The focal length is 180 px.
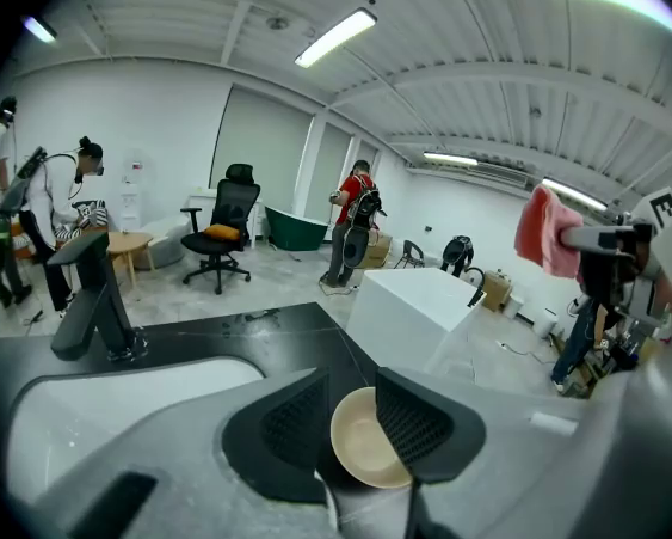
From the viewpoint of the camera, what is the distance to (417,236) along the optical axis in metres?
4.762

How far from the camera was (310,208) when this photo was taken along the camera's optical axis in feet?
12.060

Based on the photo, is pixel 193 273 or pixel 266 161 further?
pixel 266 161

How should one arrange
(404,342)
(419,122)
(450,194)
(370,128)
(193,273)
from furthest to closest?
(450,194), (370,128), (419,122), (193,273), (404,342)

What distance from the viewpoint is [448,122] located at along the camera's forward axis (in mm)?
2199

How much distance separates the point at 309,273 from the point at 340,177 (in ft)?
8.212

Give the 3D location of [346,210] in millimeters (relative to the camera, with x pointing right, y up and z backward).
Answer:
(114, 658, -1973)

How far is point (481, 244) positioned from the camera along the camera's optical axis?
3.431 meters

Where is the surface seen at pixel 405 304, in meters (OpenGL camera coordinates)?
(0.425, -0.214, -1.045)

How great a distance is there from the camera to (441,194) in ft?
13.442

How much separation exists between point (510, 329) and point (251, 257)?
4.293 metres

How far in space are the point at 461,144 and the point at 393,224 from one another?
296.9 cm

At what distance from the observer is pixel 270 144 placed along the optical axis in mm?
2746

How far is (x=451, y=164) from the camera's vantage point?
3.584m

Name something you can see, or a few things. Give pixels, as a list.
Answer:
- bowl (358, 446)

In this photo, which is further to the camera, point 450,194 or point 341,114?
point 450,194

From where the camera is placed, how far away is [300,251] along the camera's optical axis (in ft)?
10.471

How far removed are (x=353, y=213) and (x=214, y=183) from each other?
2408 millimetres
